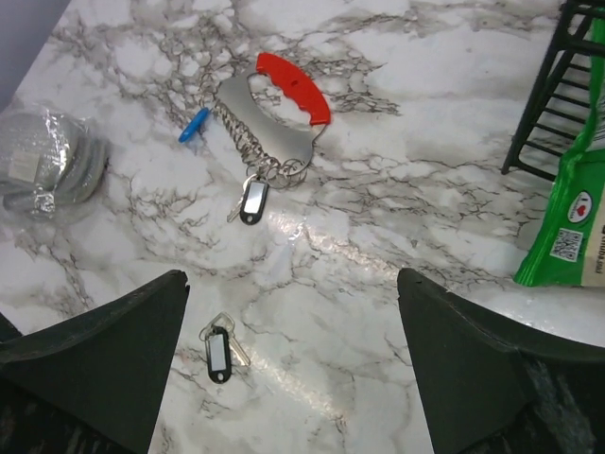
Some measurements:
The photo places the point at x=176, y=94 at a depth of 43.1 centimetres.
The camera sees the point at x=412, y=197 at a depth of 30.8 centimetres.
Looking at the point at x=181, y=43 and the point at x=484, y=31, the camera sits closer to the point at x=484, y=31.
Given the point at x=447, y=302 and the point at x=17, y=431, the farther one from the lens is the point at x=447, y=302.
